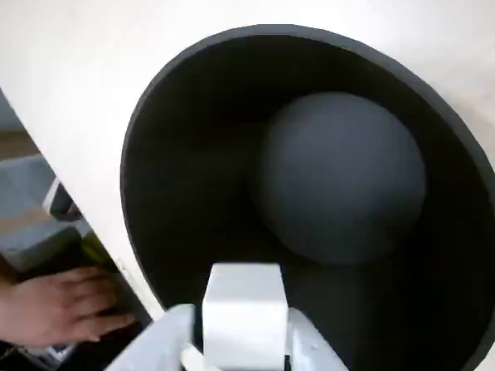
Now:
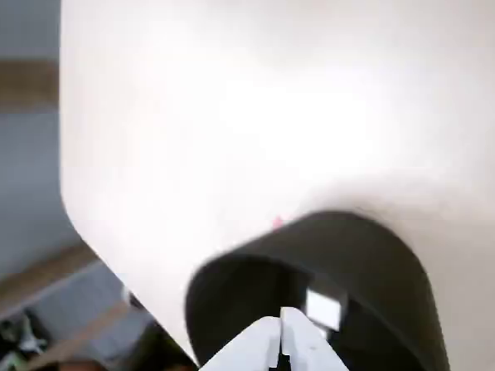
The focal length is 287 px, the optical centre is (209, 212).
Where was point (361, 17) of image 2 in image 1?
out of view
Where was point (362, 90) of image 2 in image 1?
out of view
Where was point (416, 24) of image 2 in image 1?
out of view
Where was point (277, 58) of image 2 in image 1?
out of view
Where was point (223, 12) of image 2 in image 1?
out of view
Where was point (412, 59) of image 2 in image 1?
out of view
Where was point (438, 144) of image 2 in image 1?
out of view
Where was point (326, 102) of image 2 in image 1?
out of view
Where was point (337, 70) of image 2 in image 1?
out of view
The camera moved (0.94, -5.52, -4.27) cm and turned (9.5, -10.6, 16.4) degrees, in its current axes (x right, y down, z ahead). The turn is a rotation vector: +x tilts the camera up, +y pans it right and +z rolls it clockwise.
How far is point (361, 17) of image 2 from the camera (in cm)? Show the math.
Same point in image 1: out of view, so can't triangulate
Depth ≈ 15.8 cm
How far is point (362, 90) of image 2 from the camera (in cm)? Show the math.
Same point in image 1: out of view, so can't triangulate
Depth ≈ 16.9 cm
